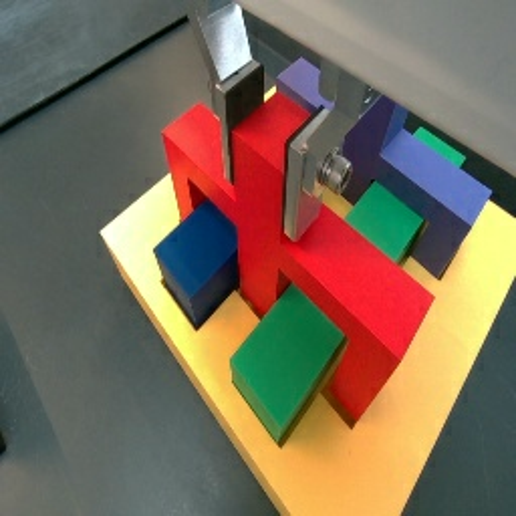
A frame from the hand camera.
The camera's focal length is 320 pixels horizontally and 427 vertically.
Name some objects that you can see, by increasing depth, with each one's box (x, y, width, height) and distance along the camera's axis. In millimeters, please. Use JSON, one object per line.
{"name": "green block", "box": [230, 286, 115, 157], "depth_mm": 163}
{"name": "yellow board", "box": [101, 177, 415, 339], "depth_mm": 166}
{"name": "purple block", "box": [377, 129, 115, 149], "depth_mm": 188}
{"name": "blue block", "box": [153, 202, 85, 127], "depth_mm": 190}
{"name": "green block", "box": [345, 183, 78, 79], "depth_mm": 203}
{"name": "purple block", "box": [343, 97, 52, 107], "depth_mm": 211}
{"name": "green block", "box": [413, 127, 53, 40], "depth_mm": 236}
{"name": "purple block", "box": [276, 58, 59, 55], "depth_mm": 238}

